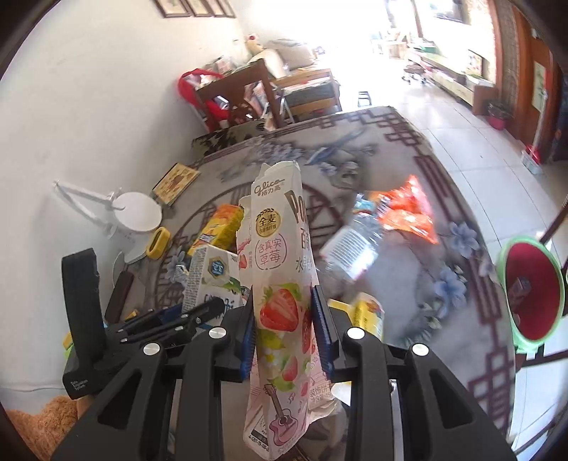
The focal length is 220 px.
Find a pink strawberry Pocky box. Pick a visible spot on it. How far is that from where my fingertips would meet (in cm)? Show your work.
Where the fingertips would meet: at (286, 299), depth ~ 12.9 cm
Pink strawberry Pocky box: at (280, 247), depth ~ 10.4 cm
Ahead = object depth - fingertip depth = 10.4 - 12.9 = -2.5 cm
Right of the fingertips ~ -0.3 cm
Down from the fingertips ~ -3.3 cm
Total distance = sqrt(ahead**2 + right**2 + down**2) = sqrt((-2.5)**2 + (-0.3)**2 + (-3.3)**2) = 4.2 cm
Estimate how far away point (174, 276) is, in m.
0.437
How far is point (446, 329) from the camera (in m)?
0.207
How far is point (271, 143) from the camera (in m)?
0.589
